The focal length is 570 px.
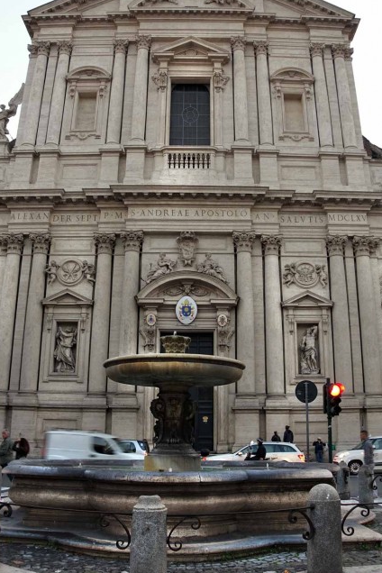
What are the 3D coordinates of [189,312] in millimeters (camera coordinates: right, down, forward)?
(-50, 942, 20939)

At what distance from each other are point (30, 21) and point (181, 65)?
723 centimetres

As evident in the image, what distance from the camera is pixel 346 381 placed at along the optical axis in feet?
67.2

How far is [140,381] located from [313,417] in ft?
41.7

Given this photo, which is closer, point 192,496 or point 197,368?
point 192,496

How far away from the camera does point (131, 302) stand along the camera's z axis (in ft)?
68.4

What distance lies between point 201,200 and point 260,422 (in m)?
8.53

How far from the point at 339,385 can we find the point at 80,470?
27.5 feet

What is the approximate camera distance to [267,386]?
20497mm

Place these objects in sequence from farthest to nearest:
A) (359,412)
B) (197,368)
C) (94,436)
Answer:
(359,412)
(94,436)
(197,368)

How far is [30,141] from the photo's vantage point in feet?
77.8

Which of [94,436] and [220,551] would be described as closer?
[220,551]

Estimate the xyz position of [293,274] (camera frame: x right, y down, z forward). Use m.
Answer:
(3.92, -0.47, 21.88)

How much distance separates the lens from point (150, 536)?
202 inches

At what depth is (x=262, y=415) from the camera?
2012 centimetres

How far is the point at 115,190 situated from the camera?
21.6 meters

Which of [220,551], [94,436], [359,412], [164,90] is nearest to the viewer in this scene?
[220,551]

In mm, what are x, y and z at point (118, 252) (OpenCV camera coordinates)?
(-2793, -1301, 22007)

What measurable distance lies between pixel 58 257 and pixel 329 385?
12.3m

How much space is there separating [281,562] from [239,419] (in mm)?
13353

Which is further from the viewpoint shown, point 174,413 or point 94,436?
point 94,436

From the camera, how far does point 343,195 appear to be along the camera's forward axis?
2210 cm

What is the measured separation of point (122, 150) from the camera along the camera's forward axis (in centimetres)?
2311
